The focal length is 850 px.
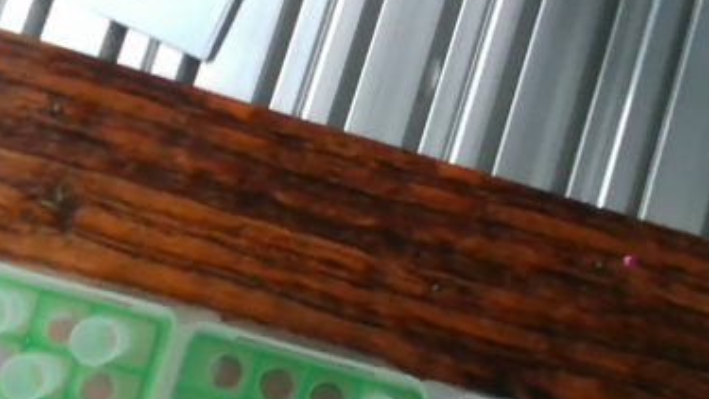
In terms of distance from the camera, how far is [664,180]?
43.6 cm

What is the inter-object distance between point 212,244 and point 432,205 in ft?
0.36

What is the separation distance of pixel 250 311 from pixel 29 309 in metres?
0.15

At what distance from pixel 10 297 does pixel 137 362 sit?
4.6 centimetres

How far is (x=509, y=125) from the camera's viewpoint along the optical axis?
17.20 inches

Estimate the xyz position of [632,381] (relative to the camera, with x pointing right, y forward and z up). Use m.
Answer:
(0.138, 0.421, -0.090)

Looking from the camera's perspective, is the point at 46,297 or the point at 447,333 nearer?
the point at 46,297

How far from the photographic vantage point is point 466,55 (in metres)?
0.44

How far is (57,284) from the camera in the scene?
29.0cm

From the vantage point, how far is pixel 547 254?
1.401ft

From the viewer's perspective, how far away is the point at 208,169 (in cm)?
42.8

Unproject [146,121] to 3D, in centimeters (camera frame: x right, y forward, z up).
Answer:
(-10.4, 43.0, 3.9)

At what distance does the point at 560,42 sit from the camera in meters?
0.44

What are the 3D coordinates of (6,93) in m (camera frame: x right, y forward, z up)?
(-0.172, 0.429, 0.052)

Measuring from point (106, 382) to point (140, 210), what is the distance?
0.516ft

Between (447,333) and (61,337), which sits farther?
(447,333)

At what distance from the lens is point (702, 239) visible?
431 mm

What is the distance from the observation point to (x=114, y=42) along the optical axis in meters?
0.43

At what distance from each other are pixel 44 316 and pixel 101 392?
0.03m

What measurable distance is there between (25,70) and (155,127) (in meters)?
0.07
